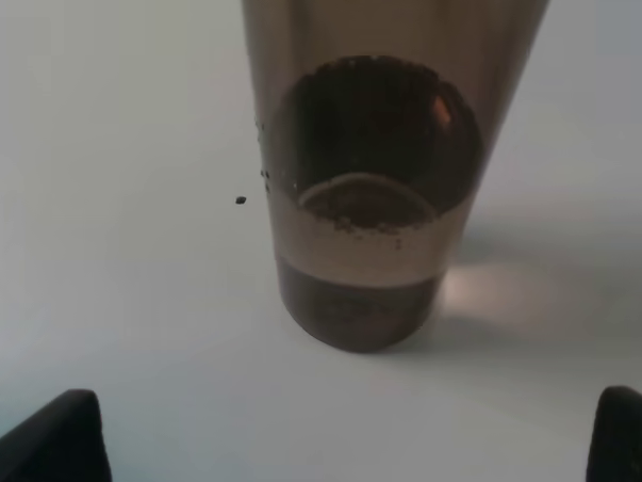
<question>So how far away from us is the point at <367, 199> in this picture? Measure in centimetres. Number only.</question>
<answer>16.0</answer>
<question>What distance is the point at <503, 174> from the camera at? Measure in centimetres. Number only.</question>
<answer>28.2</answer>
<question>What's farther from the viewpoint: the point at <244, 89> or the point at <147, 386>?</question>
<answer>point at <244, 89></answer>
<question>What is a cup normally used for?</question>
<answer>A cup is normally used for holding drinks.</answer>
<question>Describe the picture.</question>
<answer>A brownish see-through cup stands on a pale surface with a small dark speck beside it, and dark gripper tips show at the lower corners.</answer>
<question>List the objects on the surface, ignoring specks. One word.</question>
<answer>Cup</answer>
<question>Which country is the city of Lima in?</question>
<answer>Lima is in Peru.</answer>
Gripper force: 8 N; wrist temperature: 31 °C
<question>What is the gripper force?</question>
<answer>8 N</answer>
